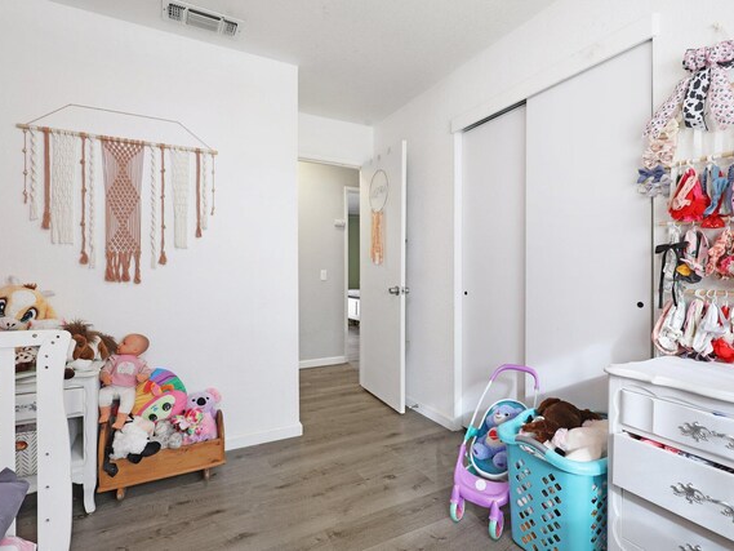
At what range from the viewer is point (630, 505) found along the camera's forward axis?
131 centimetres

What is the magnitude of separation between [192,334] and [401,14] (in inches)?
84.7

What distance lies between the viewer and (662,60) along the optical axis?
5.15ft

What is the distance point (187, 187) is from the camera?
234 cm

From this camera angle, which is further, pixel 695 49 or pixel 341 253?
pixel 341 253

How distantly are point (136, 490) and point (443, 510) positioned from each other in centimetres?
154

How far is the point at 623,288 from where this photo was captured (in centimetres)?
172

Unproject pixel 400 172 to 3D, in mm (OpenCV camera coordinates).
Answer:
(254, -783, 2986)

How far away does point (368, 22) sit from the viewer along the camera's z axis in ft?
7.06

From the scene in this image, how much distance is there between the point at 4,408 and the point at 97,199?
139 cm

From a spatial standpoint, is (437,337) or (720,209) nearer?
(720,209)

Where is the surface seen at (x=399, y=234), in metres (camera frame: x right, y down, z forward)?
(0.25, -0.32, 3.01)

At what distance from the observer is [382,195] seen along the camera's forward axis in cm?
330

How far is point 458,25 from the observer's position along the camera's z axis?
2182 millimetres

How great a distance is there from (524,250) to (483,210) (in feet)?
1.43

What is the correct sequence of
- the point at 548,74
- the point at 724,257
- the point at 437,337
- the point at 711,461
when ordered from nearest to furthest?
the point at 711,461 → the point at 724,257 → the point at 548,74 → the point at 437,337

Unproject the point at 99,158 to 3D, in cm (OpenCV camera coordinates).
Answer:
(-145, -64, 212)

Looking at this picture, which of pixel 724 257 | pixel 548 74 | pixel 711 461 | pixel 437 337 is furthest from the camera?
pixel 437 337

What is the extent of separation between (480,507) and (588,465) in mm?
712

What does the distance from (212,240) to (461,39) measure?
6.28ft

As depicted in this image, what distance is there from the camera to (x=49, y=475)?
3.73 ft

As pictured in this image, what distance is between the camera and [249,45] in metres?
2.39

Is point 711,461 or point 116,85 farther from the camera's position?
point 116,85
